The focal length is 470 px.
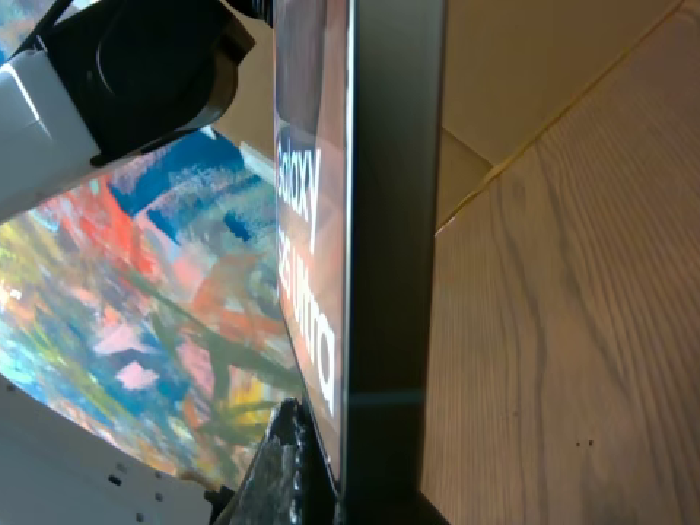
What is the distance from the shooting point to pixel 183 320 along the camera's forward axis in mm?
1029

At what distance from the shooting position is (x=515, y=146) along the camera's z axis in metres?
0.663

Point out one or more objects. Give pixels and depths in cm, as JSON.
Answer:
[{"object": "phone", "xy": [390, 219], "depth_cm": 4.9}]

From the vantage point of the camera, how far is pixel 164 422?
1.275 m

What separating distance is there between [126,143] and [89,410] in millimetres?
1401

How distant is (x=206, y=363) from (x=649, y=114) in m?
0.967

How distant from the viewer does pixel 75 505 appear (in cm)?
25.8

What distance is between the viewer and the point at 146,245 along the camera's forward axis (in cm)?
92.6

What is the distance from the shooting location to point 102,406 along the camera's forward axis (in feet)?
4.240

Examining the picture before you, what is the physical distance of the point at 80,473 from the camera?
0.268 meters

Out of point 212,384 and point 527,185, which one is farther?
point 212,384

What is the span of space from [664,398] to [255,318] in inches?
31.34

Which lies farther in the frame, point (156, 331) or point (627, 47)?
point (156, 331)

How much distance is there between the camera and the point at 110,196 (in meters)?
0.873

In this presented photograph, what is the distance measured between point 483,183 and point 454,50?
0.621ft

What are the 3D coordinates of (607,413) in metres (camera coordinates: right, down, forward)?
(0.160, 0.095, 0.310)

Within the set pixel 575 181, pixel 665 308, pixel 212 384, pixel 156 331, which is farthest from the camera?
pixel 212 384

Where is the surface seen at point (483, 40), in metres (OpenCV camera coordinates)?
(0.163, -0.274, 0.594)
